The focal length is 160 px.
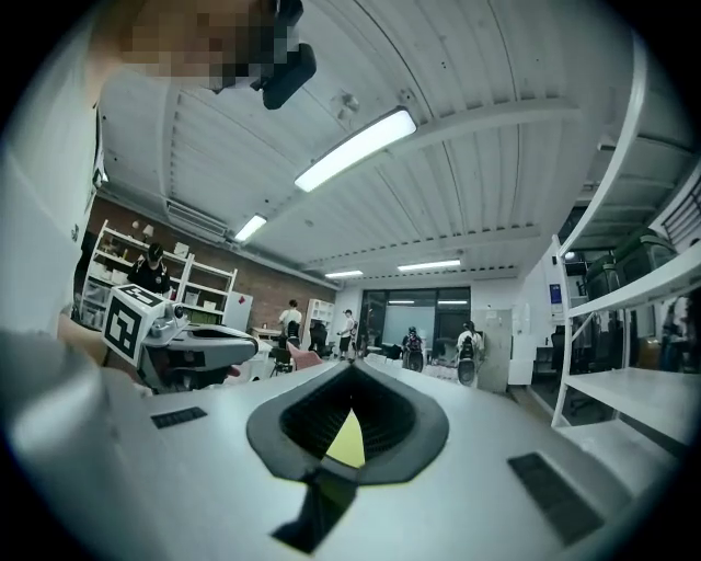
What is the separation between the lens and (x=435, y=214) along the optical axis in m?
2.180

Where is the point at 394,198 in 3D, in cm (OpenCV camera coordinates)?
(58.7, -109.9, 205.3)

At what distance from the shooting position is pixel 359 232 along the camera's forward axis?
3036 millimetres

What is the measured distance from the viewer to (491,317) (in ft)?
9.856

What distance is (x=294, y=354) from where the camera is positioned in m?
2.176

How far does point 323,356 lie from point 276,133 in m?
4.461

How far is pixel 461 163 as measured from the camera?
132.4 cm

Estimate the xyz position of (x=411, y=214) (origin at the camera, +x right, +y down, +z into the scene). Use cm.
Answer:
(89.7, -99.5, 229.9)

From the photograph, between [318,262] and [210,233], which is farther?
[318,262]

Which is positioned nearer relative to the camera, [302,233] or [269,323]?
[302,233]

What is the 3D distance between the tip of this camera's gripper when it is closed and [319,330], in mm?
4190

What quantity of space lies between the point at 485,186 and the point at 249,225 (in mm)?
3357

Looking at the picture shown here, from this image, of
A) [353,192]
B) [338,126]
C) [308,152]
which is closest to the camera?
[338,126]

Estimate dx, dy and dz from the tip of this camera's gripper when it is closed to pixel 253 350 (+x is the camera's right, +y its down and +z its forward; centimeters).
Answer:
(-12.0, 3.7, 8.4)

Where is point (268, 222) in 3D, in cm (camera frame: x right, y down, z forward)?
(-143.9, -101.9, 266.1)

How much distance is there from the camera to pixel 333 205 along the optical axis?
2.366 metres

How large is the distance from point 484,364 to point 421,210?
348.5cm

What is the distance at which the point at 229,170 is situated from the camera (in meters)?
1.705

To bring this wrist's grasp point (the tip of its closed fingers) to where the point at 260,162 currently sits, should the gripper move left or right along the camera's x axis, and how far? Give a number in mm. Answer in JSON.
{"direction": "left", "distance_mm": 1099}

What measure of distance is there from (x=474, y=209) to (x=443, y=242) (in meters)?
0.856

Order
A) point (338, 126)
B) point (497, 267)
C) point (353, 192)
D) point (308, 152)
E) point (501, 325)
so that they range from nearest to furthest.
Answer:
point (338, 126) < point (308, 152) < point (353, 192) < point (501, 325) < point (497, 267)

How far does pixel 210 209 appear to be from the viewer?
2.605 meters

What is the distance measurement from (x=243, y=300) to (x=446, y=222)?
4.364 metres

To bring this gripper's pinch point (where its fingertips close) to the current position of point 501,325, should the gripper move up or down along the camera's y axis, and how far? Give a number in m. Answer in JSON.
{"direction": "down", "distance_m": 0.923}

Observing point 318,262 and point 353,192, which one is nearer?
point 353,192

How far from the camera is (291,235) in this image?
3418mm

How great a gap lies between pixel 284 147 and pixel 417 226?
220.0 cm
